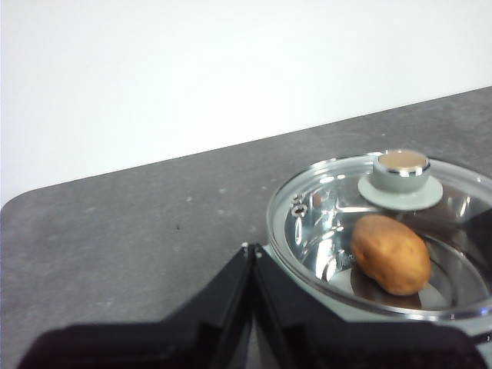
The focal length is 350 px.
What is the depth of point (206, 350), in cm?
6.1
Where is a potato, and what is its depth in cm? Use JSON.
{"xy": [392, 255], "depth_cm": 33.6}
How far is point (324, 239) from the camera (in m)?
0.415
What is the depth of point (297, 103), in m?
0.843
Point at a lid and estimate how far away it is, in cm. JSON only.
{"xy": [315, 211], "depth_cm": 39.3}
